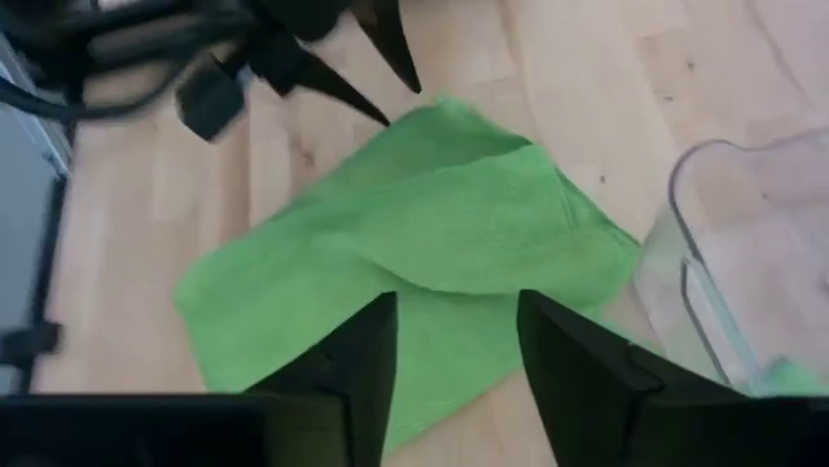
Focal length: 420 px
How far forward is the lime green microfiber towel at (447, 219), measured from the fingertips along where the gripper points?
around 201mm
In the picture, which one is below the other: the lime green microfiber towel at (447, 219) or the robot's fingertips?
the robot's fingertips
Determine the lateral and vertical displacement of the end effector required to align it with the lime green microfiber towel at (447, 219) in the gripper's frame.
right by 12mm, then down by 42mm
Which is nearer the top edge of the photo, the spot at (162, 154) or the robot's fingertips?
the spot at (162, 154)
